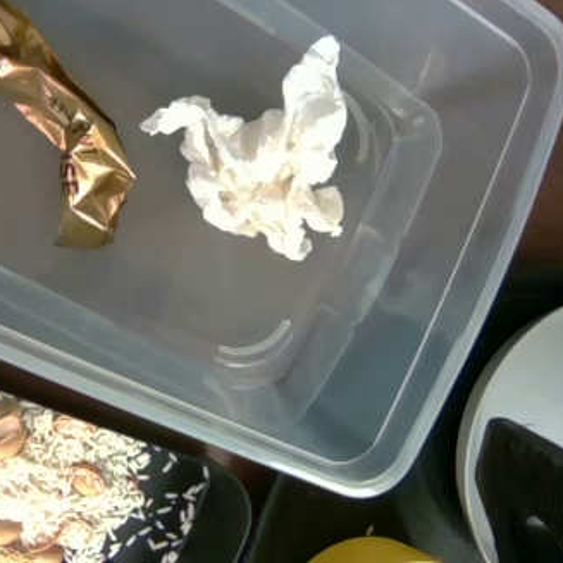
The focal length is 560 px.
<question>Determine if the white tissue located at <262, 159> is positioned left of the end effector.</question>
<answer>No.</answer>
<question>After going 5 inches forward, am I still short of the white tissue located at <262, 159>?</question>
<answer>Yes.</answer>
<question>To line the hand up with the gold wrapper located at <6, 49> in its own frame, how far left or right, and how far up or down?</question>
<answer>8.3 centimeters to the left; 4.8 centimeters up.</answer>
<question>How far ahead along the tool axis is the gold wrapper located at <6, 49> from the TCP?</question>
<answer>17.1 centimeters.</answer>
